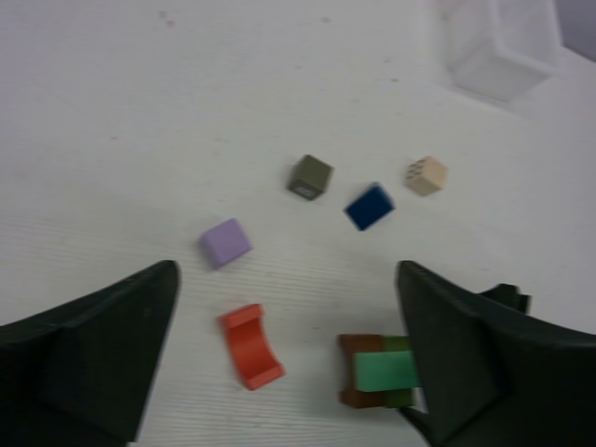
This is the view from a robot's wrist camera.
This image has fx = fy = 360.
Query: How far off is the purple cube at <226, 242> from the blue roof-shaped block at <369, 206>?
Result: 15.2 cm.
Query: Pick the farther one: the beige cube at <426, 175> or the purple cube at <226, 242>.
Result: The beige cube.
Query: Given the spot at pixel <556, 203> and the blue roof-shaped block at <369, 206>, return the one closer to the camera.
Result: The blue roof-shaped block at <369, 206>.
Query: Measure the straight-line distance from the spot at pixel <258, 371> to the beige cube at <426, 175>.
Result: 25.8 cm.
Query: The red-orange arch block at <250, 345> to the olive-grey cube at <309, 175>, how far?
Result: 15.6 cm.
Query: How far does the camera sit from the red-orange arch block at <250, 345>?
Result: 29.3 cm.
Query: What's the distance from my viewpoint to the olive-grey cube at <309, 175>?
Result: 33.3 cm.
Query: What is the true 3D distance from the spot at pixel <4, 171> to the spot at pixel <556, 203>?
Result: 63.1 cm.
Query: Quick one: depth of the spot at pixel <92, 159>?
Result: 28.9 cm.
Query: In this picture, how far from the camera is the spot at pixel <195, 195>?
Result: 31.5 cm.
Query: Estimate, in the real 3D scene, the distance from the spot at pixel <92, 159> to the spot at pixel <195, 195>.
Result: 8.4 cm.
